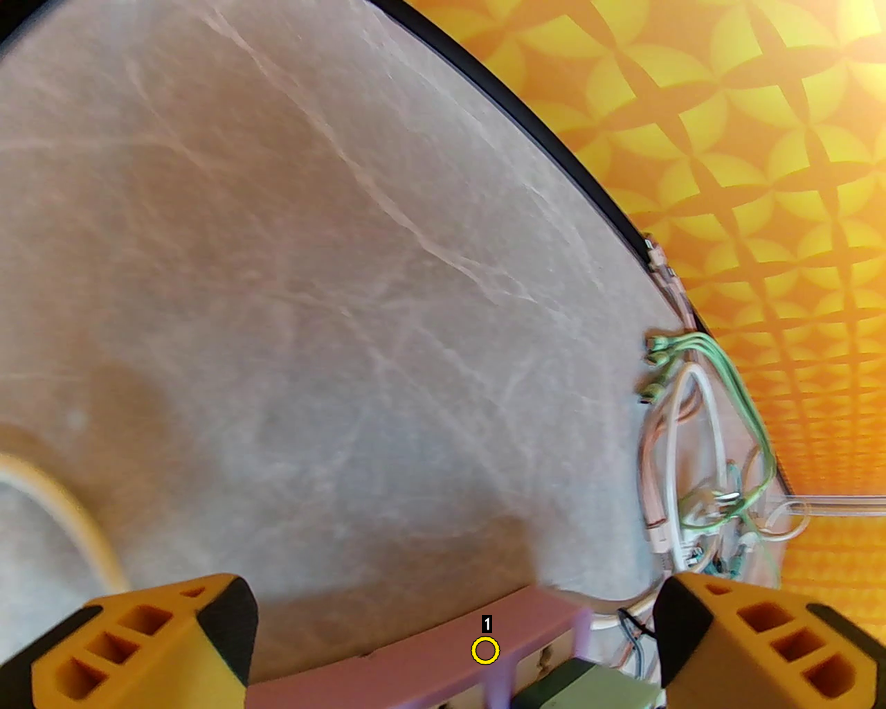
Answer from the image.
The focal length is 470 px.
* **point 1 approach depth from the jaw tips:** 1.4 centimetres
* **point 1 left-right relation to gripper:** Right
